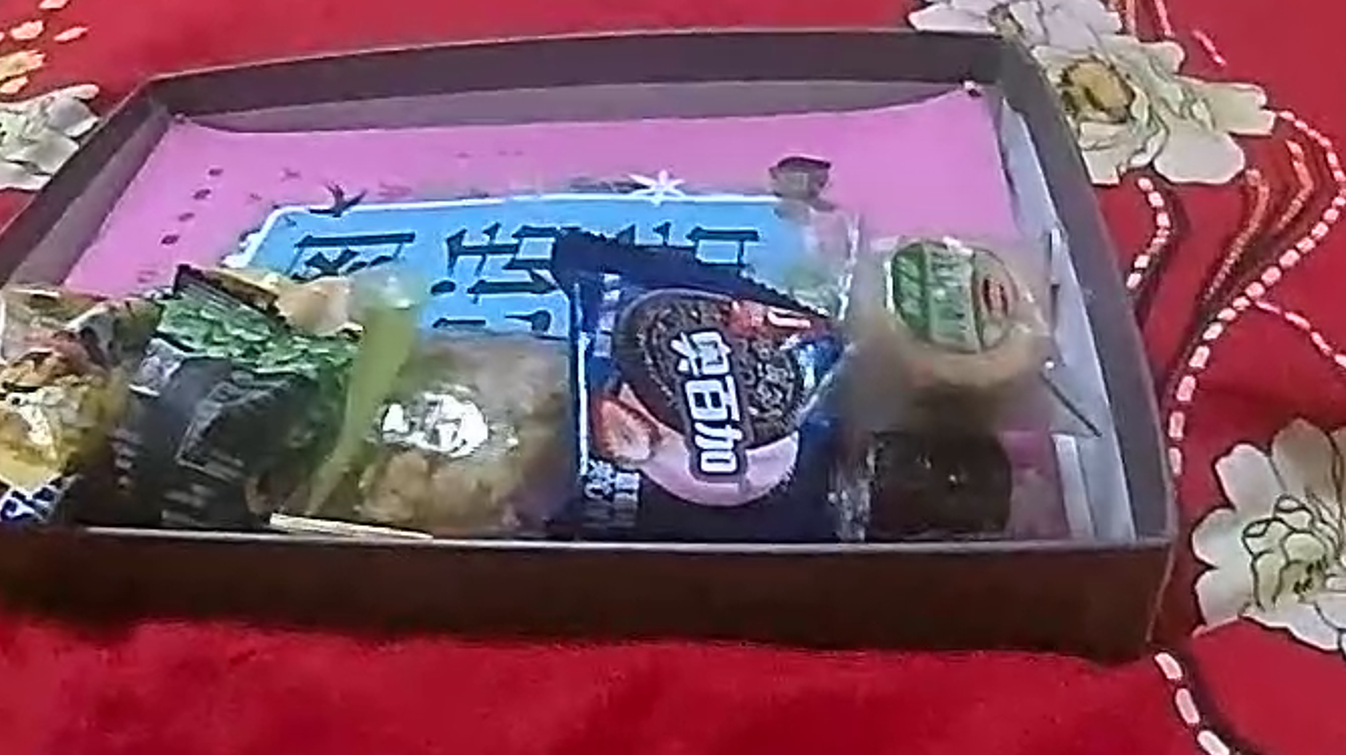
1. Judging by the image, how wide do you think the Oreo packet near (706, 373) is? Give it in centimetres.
Roughly 5.0 cm
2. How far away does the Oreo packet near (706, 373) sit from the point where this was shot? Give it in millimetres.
Roughly 240 mm
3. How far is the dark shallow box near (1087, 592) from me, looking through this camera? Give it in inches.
Roughly 8.1 in
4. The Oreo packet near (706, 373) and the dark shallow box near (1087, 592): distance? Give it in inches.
Roughly 3.3 in
